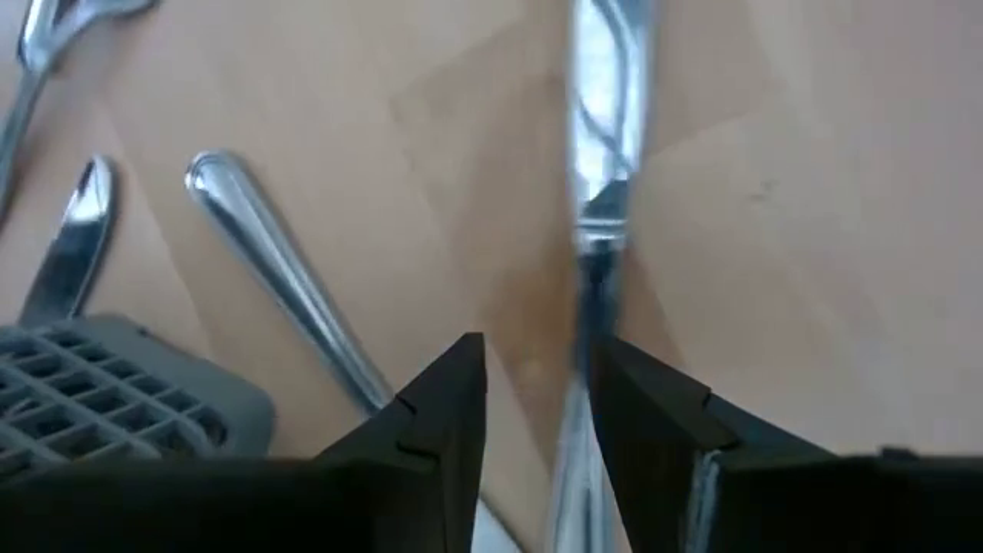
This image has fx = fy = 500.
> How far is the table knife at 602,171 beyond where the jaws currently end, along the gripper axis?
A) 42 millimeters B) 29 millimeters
A
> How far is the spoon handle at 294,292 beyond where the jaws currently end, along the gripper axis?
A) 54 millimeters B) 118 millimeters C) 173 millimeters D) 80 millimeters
A
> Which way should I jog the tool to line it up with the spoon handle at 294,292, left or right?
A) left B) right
A
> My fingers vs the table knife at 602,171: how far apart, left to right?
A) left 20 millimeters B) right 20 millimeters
B
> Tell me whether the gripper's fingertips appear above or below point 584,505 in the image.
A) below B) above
B
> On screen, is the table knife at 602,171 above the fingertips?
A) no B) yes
B
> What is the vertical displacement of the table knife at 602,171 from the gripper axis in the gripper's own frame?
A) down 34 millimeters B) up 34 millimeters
B
